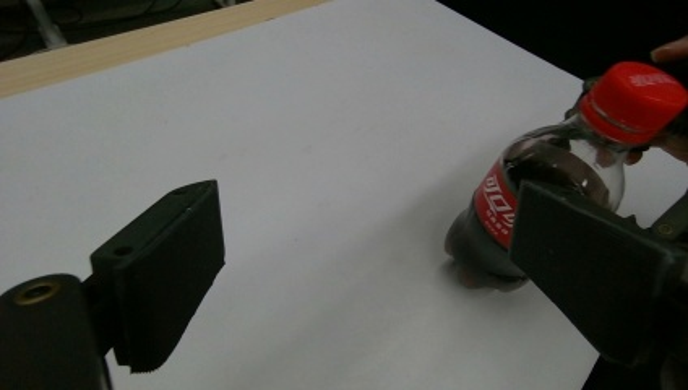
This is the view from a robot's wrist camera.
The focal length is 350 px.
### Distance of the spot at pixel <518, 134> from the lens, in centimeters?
38.9

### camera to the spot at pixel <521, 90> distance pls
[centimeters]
44.1

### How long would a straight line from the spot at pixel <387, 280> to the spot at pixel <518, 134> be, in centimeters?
24.2

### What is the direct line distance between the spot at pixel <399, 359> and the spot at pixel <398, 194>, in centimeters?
13.8

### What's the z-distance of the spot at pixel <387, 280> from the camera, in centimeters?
26.5

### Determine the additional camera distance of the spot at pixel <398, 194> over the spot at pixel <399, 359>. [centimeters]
8.2

